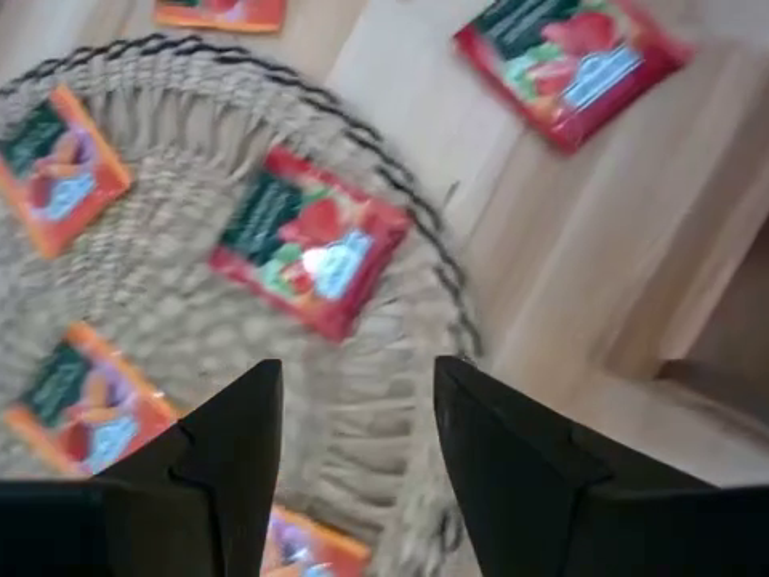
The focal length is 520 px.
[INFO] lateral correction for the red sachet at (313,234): Left
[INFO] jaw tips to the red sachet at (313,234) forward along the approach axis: 13.4 centimetres
